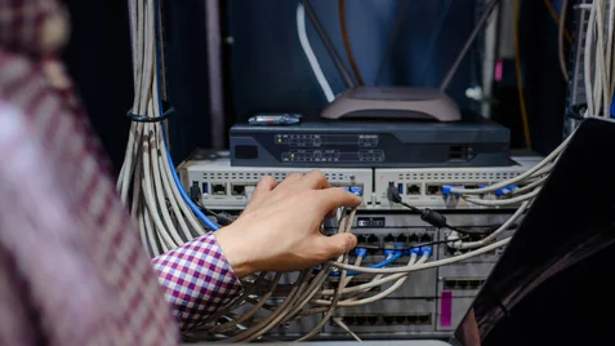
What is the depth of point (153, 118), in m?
1.072
